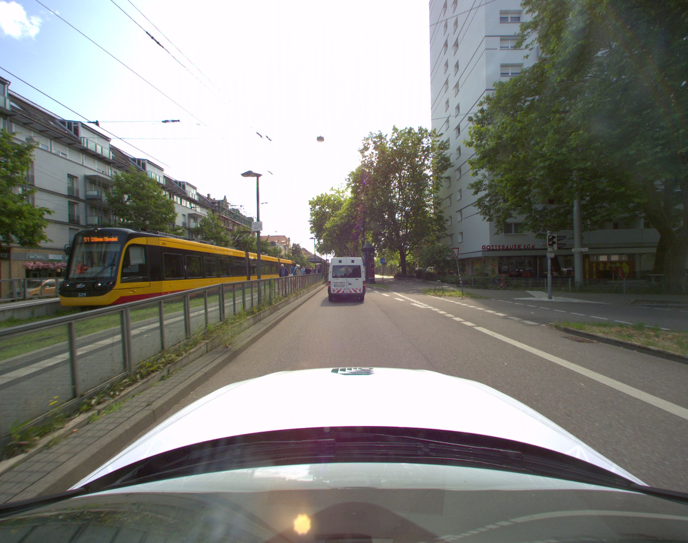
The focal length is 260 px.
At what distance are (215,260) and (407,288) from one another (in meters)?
14.7

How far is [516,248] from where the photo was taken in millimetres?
24992

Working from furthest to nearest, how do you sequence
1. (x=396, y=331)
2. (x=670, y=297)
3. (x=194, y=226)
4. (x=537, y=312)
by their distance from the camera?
(x=194, y=226)
(x=670, y=297)
(x=537, y=312)
(x=396, y=331)

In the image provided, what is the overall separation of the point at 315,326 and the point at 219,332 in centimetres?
296

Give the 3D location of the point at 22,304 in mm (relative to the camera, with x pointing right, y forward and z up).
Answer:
(-12640, 9957, -1312)

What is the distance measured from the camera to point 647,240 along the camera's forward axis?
26662mm

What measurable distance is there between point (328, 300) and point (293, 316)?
4845 millimetres

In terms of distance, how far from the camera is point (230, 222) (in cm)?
6412

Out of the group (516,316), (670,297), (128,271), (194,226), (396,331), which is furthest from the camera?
(194,226)

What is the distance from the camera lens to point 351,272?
15348 mm

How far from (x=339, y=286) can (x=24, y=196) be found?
81.9 ft

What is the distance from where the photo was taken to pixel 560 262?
30.3 m

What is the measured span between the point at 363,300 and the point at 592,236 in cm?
2822

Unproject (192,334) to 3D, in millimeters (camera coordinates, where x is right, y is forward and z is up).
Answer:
(-2551, 4185, -1041)

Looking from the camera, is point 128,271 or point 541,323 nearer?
point 541,323

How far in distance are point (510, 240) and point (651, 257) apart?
1537 cm

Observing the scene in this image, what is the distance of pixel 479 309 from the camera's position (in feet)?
33.2

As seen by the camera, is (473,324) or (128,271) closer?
(473,324)

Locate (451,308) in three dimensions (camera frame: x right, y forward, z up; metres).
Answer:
(4.29, 10.73, -1.57)

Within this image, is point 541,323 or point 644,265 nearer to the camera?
point 541,323

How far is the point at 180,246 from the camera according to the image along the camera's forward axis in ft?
43.7

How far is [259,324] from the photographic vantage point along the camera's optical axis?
7.16 meters

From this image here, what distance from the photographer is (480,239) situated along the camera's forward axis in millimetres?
28893
